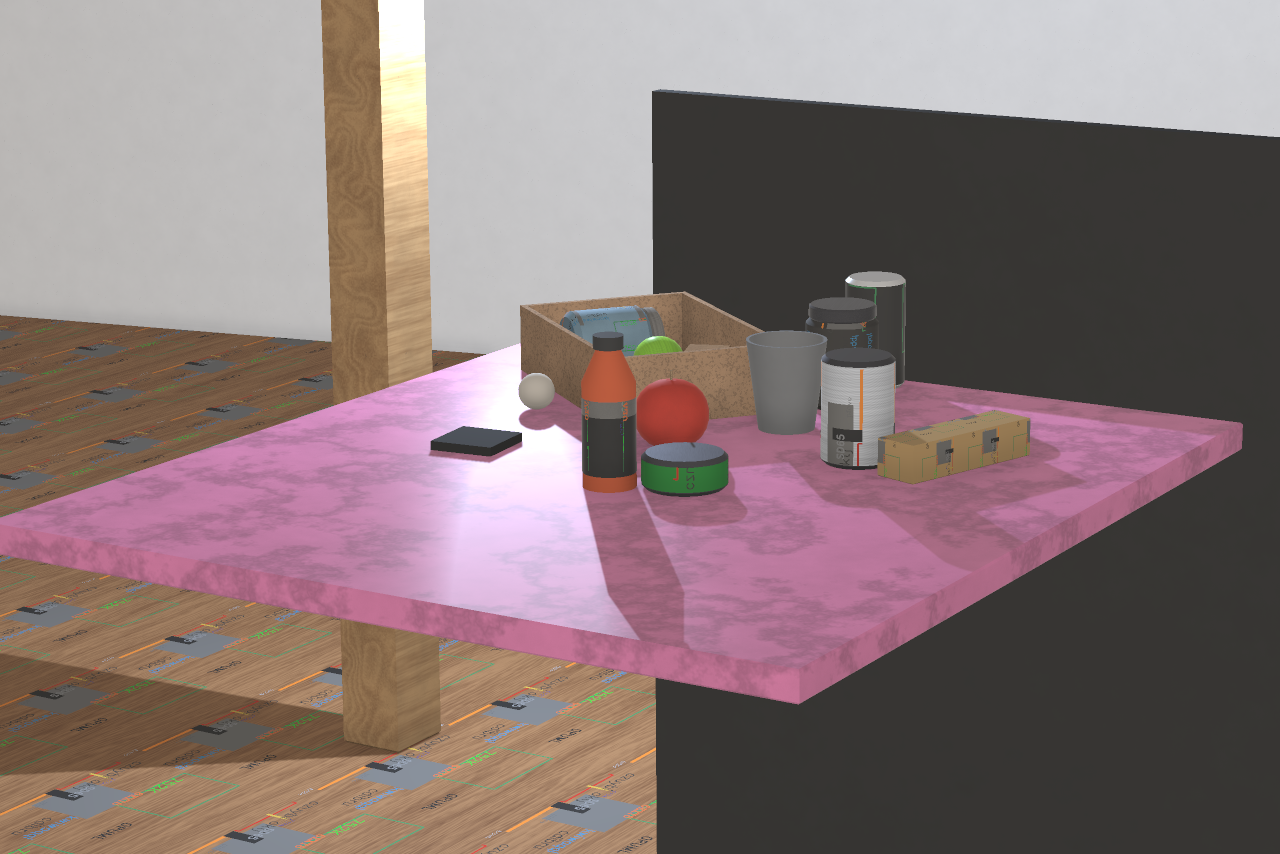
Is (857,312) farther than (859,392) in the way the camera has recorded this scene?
Yes

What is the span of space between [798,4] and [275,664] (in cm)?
234.9

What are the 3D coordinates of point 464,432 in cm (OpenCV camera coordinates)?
(-18.1, 0.6, 331.5)

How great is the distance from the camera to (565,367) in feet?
11.45

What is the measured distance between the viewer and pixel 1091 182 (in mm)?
3694

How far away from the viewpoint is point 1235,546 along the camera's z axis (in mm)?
3694

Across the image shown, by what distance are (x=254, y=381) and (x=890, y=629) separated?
4511 mm

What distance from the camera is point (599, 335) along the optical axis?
122.10 inches

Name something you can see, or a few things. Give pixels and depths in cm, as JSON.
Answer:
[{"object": "bottle", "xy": [608, 418], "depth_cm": 309.6}, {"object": "tile", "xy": [476, 441], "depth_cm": 327.8}]

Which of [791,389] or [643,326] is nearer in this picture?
[791,389]

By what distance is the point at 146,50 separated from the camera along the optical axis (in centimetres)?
748.5

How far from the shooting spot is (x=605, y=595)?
9.129 feet

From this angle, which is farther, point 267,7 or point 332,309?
point 267,7

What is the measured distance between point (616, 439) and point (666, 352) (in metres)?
0.40

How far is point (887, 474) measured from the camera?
3160 millimetres

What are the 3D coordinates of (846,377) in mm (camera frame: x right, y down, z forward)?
(204, -49, 3169)

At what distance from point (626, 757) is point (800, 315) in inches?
39.61

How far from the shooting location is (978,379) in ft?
12.55
